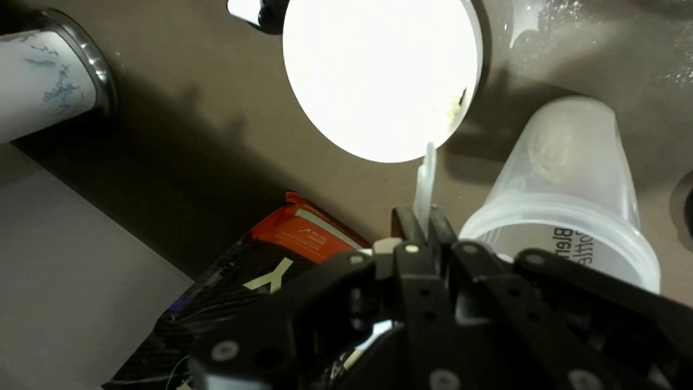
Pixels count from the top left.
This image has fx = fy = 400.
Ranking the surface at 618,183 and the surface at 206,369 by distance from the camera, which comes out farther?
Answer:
The surface at 618,183 is the more distant one.
